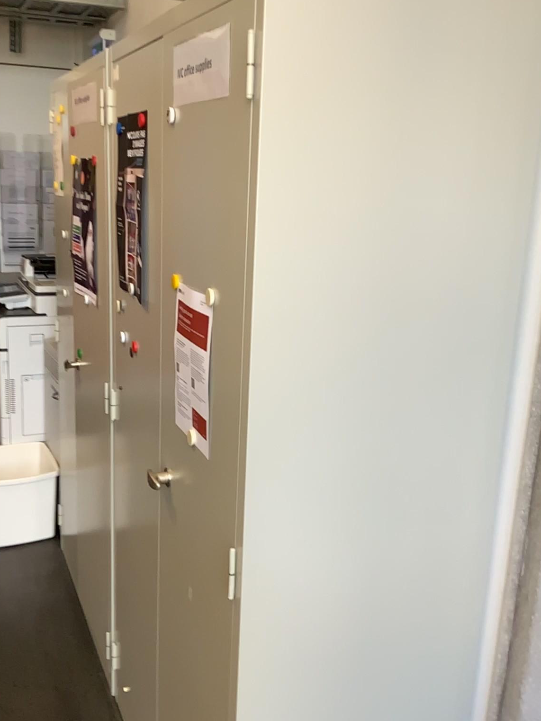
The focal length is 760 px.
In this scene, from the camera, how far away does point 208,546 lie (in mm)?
1377

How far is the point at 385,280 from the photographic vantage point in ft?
3.97

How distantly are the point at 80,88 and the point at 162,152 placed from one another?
2.73 feet

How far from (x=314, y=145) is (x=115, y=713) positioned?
6.12ft

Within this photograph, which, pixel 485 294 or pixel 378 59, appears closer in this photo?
pixel 378 59

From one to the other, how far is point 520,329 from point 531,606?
496 mm

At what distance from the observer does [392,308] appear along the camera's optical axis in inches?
48.4

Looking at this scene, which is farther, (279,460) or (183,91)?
(183,91)

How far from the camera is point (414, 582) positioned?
139cm

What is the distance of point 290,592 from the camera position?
128 cm

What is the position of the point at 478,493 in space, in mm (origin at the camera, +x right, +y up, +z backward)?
(377, -241, -1396)

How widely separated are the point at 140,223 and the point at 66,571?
175cm

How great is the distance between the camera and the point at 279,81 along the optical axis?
105 cm

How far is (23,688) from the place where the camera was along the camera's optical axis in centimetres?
234

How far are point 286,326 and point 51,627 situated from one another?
6.43 feet

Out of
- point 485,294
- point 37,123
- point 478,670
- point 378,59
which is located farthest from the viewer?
point 37,123

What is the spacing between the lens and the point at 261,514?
122 cm

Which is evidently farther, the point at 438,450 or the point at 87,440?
the point at 87,440

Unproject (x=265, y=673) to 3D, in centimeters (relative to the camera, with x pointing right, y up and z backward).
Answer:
(-1, -54, -131)

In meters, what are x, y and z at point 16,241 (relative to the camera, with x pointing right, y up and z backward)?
(-1.63, 0.77, -4.76)

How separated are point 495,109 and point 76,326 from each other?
5.37 ft

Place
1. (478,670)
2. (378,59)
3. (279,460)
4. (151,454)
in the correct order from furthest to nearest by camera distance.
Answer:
(151,454)
(478,670)
(279,460)
(378,59)

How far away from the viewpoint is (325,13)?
106 centimetres
